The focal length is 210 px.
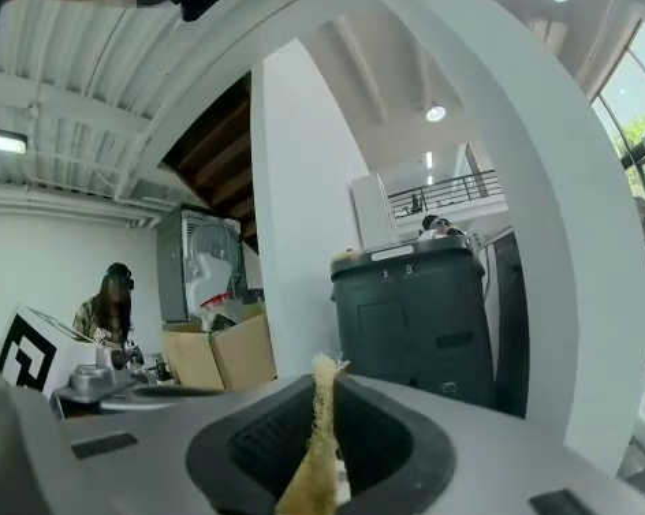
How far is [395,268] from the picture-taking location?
64.7 cm

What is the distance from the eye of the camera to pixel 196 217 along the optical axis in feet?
4.61

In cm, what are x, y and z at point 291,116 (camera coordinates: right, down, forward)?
(-19.2, -88.6, 116.9)

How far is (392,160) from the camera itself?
4.73m

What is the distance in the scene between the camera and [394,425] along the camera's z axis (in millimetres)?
57

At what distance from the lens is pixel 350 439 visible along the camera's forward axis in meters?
0.08

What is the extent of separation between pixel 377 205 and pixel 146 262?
10.365 feet

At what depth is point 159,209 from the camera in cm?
232.8

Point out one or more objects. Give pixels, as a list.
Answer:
- lid (164,398)
- person (111,305)

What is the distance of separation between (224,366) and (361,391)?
2.182 ft

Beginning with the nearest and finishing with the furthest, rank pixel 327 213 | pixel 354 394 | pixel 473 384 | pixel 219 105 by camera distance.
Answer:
1. pixel 354 394
2. pixel 473 384
3. pixel 327 213
4. pixel 219 105

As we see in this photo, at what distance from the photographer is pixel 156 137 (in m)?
1.35

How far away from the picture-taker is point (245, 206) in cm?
223.4

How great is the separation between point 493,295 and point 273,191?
111.2cm

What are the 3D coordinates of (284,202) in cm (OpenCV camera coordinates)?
(-16.8, -24.6, 90.8)

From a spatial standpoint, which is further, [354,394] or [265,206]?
[265,206]

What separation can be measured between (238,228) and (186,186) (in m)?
0.93

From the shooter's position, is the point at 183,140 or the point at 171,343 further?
the point at 183,140
